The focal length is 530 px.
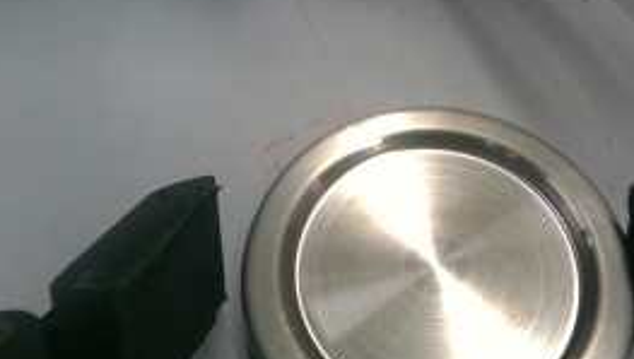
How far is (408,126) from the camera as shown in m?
0.10

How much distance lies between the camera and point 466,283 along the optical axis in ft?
0.27

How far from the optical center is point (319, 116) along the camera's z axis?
5.49 inches

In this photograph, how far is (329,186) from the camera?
0.306 ft

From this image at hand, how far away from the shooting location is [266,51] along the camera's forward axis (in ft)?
0.51

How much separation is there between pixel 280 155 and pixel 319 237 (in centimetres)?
4.9

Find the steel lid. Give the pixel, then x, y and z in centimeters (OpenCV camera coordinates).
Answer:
[439, 278], at (2.0, 1.6, 8.3)

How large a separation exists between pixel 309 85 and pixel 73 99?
6.4cm

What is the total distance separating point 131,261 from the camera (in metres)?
0.07

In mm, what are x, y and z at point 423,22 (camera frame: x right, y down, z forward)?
(32, -47, 155)

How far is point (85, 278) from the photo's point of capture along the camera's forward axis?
2.53 inches

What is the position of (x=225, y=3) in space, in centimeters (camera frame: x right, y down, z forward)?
(-2.8, -5.5, 16.6)

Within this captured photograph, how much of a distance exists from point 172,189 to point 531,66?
105mm

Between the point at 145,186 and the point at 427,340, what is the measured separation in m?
0.08

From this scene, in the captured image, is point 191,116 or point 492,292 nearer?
point 492,292

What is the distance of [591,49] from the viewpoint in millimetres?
143

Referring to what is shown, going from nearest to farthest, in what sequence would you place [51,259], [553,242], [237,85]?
1. [553,242]
2. [51,259]
3. [237,85]

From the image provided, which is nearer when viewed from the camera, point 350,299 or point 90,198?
point 350,299
